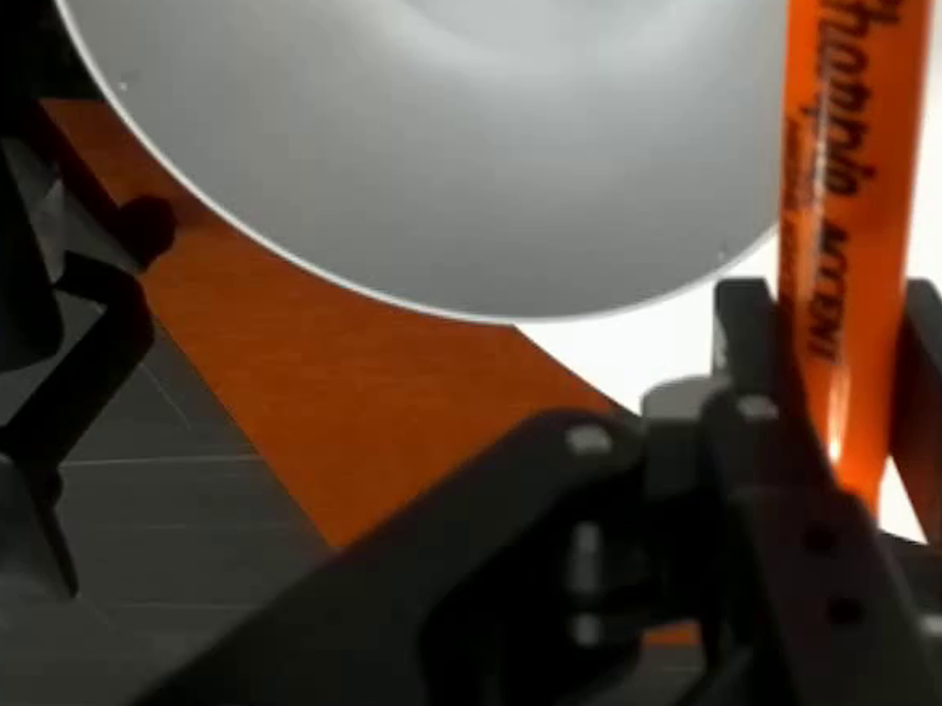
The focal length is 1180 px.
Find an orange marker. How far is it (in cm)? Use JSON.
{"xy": [860, 95], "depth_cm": 14.1}
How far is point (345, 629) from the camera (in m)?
0.092
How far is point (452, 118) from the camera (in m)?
0.327
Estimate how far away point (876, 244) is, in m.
0.150
